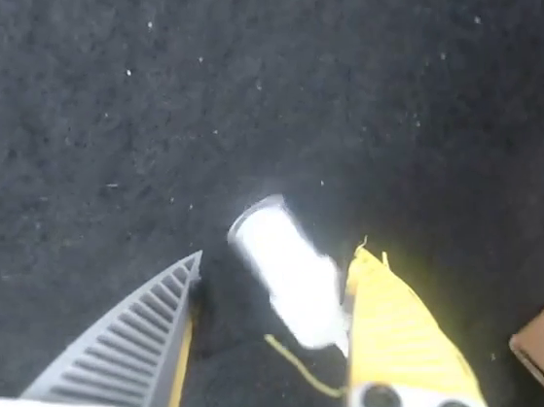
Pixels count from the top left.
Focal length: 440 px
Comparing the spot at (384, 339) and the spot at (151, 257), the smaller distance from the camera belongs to the spot at (384, 339).
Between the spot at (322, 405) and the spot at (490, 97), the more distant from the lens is the spot at (322, 405).
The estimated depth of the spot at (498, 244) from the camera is 6 in.
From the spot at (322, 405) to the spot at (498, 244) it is 3 in.
